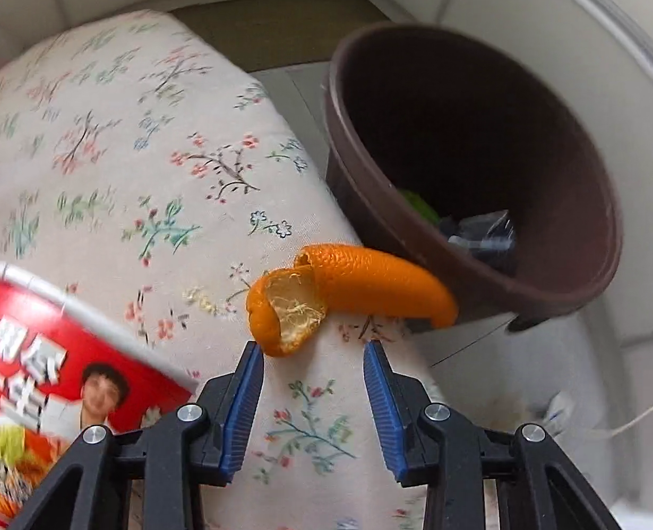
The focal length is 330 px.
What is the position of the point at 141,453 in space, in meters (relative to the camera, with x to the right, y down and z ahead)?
(-0.045, 0.046, 0.061)

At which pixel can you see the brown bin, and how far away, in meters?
(480, 159), 0.333 meters

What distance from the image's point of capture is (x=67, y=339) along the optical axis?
0.254 feet

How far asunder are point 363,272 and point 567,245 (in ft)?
0.751

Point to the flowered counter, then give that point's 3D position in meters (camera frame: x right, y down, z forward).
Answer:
[119, 175], at (-0.122, -0.054, 0.161)

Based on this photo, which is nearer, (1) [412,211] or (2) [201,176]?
(1) [412,211]

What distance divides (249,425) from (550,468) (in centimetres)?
8.3

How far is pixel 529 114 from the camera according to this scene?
0.253 meters

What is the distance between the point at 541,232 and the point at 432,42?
0.694 feet

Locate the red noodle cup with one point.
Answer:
(34, 382)

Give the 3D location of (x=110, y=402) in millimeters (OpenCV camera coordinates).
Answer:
(-66, 42, 78)

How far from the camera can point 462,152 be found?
341mm

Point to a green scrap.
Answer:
(419, 204)

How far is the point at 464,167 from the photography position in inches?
14.05

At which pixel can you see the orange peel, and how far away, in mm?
(347, 286), 135 mm

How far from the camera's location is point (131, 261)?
14.6cm

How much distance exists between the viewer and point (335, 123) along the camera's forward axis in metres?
0.160

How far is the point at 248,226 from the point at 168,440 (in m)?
0.118

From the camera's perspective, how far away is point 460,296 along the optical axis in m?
0.150

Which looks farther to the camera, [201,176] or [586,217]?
[586,217]

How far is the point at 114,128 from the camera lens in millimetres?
172

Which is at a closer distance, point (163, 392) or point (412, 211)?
point (163, 392)
